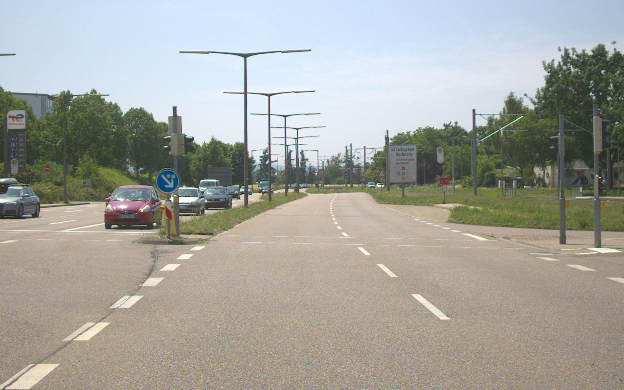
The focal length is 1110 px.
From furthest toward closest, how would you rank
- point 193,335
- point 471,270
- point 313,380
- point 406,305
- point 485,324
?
point 471,270 > point 406,305 > point 485,324 > point 193,335 > point 313,380

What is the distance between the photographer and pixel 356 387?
8464 millimetres

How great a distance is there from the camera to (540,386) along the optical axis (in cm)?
853

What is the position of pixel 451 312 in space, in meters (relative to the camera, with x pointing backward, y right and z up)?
(-13.43, 1.71, -1.46)

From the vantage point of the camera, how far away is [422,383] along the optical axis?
337 inches

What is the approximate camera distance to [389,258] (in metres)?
22.8

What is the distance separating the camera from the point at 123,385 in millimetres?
8512

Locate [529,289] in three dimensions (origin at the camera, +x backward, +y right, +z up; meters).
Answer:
(-16.69, 3.29, -1.46)

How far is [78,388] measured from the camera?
8361mm

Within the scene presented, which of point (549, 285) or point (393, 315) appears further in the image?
point (549, 285)

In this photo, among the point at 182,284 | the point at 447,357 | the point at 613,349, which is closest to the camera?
the point at 447,357

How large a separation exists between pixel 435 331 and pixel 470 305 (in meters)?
2.58

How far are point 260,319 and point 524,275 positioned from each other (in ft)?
25.9

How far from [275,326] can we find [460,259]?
11506mm

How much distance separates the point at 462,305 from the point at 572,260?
9276mm

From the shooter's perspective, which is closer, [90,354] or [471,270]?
[90,354]

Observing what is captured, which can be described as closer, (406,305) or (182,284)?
(406,305)

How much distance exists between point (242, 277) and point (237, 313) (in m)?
4.92

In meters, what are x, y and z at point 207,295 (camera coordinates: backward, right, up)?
(-15.49, -1.43, -1.44)

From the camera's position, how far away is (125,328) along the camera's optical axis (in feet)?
39.0

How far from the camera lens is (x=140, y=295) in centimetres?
1548

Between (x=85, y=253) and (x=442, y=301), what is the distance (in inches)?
450

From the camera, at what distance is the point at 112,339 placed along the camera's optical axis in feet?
36.1
